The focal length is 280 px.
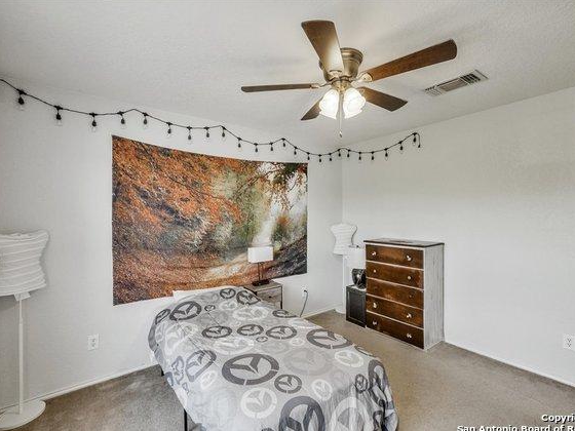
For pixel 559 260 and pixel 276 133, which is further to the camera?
pixel 276 133

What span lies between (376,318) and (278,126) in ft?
8.64

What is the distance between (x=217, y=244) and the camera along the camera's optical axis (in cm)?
318

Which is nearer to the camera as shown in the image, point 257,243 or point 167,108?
point 167,108

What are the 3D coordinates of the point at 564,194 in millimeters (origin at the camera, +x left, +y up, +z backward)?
(-2388, 181, -2371)

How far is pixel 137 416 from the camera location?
2078mm

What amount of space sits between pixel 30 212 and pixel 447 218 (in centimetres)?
395

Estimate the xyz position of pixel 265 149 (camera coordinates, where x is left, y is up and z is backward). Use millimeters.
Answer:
(277, 850, -3609)

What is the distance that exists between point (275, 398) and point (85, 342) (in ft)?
6.41

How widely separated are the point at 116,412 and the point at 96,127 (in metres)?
2.31

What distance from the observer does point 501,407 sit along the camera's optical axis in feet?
6.85

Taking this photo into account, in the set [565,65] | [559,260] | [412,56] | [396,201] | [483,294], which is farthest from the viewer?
[396,201]

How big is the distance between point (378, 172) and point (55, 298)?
12.4ft

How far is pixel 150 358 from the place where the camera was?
8.80 ft

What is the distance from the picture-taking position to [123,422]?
6.62ft

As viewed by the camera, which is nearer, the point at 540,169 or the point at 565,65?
the point at 565,65

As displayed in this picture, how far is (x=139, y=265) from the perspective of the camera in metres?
2.70

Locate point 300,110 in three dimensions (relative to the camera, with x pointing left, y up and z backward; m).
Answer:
(-0.13, 1.07, -2.84)

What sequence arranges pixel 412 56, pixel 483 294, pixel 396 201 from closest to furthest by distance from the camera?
pixel 412 56, pixel 483 294, pixel 396 201

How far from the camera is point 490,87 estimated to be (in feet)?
7.59

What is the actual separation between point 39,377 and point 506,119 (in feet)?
15.4

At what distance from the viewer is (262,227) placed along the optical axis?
3.56m

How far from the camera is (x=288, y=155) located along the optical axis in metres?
3.84
